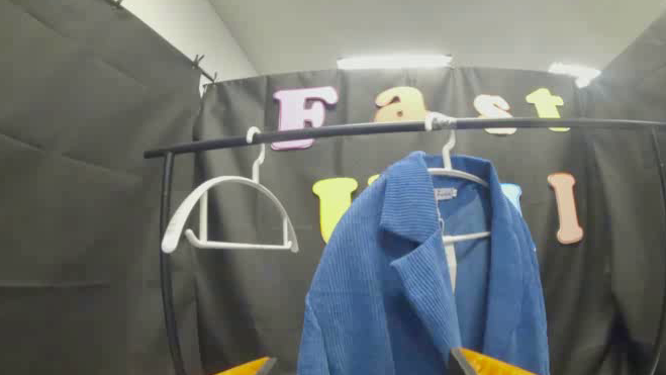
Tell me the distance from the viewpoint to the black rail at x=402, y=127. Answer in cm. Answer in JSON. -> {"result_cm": 49}
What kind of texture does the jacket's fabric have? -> Ribbed, like corduroy
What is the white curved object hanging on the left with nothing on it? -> It is an empty white clothes hanger.
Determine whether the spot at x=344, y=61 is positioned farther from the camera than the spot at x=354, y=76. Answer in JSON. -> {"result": true}
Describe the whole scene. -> A blue jacket and an empty white hanger hang from a black clothes rack. Behind them is a dark curtain-like backdrop decorated with colorful letters, with bright lights on the ceiling above. Two orange-yellow tips, likely the gripper's, show at the bottom edge.
